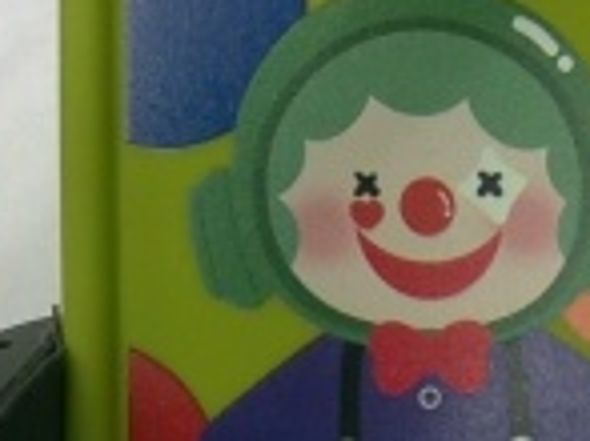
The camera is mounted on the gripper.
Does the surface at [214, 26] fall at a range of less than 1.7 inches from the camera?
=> No.
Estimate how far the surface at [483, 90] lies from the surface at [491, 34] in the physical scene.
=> 0.2 inches.
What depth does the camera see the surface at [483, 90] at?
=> 3.2 inches.
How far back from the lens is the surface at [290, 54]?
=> 3.3 inches.
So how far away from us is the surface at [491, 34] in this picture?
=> 3.3 inches.
